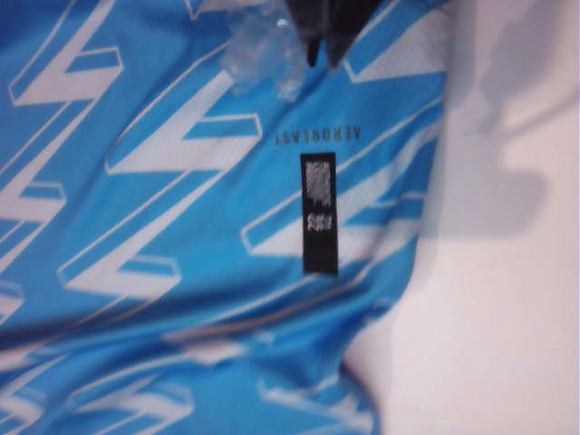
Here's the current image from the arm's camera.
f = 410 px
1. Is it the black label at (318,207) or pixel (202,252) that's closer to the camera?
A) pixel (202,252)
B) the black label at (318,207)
B) the black label at (318,207)
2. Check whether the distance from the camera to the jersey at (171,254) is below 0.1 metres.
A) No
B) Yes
A) No
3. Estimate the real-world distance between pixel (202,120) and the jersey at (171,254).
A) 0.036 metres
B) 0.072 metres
B) 0.072 metres
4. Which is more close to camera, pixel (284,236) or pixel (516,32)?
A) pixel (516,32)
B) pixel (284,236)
A) pixel (516,32)
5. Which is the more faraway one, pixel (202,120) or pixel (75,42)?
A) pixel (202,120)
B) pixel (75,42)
B) pixel (75,42)
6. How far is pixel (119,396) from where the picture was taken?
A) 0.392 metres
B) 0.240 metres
B) 0.240 metres
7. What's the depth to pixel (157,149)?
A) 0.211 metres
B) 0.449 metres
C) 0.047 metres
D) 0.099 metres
A) 0.211 metres
